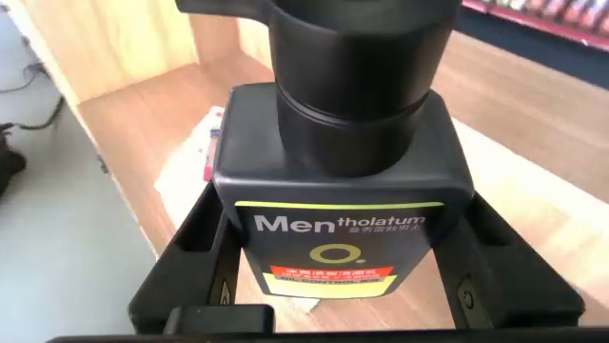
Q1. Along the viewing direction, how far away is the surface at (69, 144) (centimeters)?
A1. 167.1

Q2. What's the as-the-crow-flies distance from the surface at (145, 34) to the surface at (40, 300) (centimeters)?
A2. 104.7

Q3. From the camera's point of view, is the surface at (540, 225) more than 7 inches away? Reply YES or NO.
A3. YES

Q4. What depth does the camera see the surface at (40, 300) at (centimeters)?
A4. 111.7

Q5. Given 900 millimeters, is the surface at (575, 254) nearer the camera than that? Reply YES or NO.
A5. YES

